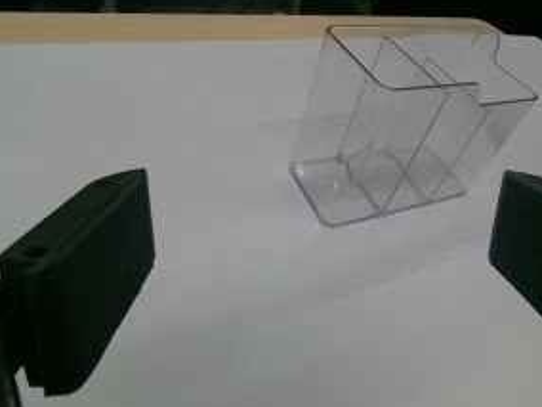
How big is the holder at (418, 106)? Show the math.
Physical size ≈ 13.3 cm
Edge pixels: (302, 127), (514, 127)
Size in pixels = 514 - 302 = 212 px
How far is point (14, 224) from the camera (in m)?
0.212
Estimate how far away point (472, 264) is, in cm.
26.0
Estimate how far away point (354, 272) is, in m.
0.237
